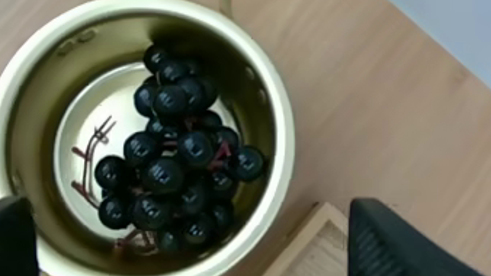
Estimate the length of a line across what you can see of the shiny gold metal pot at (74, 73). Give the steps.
Real size ≈ 16.6 cm
Opposite edges: (45, 24), (218, 275)
Apparent size = √((218 − 45)² + (275 − 24)²) = 305 px
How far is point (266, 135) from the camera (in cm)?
33.0
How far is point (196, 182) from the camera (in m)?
0.309
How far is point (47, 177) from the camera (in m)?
0.342
